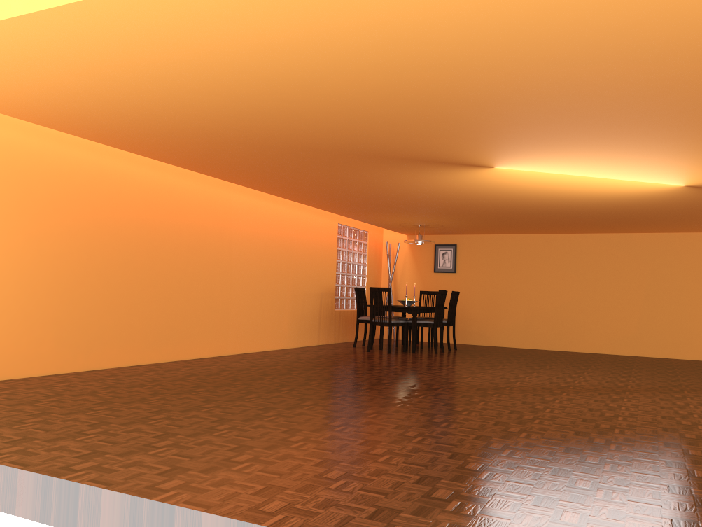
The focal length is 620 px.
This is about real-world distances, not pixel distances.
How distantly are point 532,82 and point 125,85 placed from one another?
6.68 feet

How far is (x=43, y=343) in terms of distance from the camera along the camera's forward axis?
15.0 ft

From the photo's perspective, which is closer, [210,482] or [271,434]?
[210,482]

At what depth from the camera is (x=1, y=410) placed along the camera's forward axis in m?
3.27

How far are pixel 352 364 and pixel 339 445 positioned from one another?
134 inches

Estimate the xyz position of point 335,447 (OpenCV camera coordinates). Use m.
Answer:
(-0.07, 0.82, 2.75)

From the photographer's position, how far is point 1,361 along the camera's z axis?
429 cm

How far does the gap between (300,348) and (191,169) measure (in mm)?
3130

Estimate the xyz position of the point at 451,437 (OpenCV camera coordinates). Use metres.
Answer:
(0.49, 0.85, 3.05)

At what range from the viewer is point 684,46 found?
2.47 m

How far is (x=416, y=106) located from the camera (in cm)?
337

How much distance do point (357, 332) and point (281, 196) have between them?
2444 millimetres

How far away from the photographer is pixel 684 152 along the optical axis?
4135mm

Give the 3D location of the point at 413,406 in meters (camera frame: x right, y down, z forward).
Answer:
(0.40, 0.90, 3.89)

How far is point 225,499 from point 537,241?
803cm

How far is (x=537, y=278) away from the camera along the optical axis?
30.4ft

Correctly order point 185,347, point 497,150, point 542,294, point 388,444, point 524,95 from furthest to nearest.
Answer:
1. point 542,294
2. point 185,347
3. point 497,150
4. point 524,95
5. point 388,444

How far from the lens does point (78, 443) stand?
265cm

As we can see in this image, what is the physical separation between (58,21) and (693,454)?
10.9 feet

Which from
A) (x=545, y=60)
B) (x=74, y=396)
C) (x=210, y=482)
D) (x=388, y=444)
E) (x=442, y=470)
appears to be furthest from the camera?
(x=74, y=396)

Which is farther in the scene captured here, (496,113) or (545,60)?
(496,113)

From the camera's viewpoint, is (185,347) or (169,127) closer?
(169,127)

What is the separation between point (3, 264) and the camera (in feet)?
14.1
